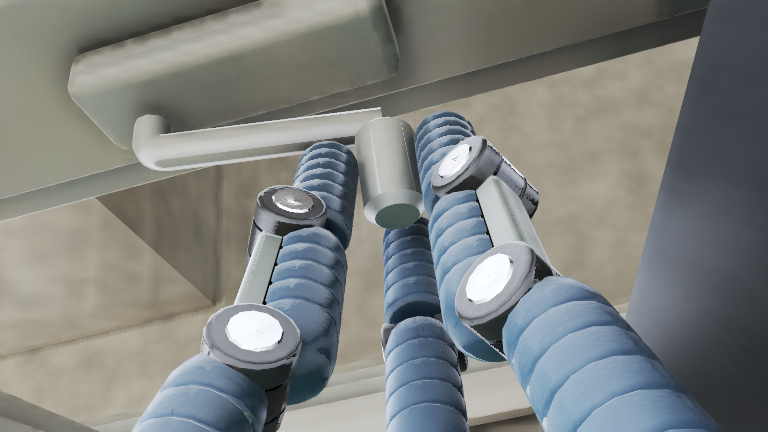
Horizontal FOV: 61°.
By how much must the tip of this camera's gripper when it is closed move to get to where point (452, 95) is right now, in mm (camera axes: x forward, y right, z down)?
(83, 23, -43)

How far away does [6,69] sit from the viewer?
188mm

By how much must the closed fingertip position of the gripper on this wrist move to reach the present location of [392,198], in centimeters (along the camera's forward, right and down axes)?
(-1.0, -0.1, -0.1)

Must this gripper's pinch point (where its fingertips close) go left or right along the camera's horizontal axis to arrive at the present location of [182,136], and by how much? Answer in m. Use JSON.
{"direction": "left", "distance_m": 0.056}

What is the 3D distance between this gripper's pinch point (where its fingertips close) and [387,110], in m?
0.09

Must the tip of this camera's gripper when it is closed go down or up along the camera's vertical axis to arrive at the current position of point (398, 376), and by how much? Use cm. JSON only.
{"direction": "down", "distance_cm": 3.5}

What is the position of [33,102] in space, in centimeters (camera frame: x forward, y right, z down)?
(19.9, -10.6, -3.4)

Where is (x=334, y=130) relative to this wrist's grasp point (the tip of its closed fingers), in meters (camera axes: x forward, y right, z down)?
(0.006, -0.016, -0.019)

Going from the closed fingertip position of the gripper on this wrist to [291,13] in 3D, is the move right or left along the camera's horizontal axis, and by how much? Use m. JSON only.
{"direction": "left", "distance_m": 0.027}

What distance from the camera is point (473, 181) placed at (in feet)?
0.41

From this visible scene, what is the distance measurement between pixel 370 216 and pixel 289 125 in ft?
0.11

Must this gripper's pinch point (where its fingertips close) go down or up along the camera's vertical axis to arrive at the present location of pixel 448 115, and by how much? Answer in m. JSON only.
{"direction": "up", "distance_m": 0.022}

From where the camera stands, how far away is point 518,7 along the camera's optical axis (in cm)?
19.3

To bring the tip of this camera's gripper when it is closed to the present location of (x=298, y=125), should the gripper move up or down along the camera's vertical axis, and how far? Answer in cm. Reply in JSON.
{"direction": "up", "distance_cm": 2.1}

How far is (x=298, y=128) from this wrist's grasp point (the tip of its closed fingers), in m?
0.03

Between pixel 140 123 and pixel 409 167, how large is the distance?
0.244 ft

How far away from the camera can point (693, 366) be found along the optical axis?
0.16 m

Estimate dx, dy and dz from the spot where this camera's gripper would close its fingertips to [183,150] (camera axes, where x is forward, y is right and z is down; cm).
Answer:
(0.5, -5.5, -1.4)

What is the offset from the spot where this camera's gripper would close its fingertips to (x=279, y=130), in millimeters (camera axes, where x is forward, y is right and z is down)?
(6, -31, -19)
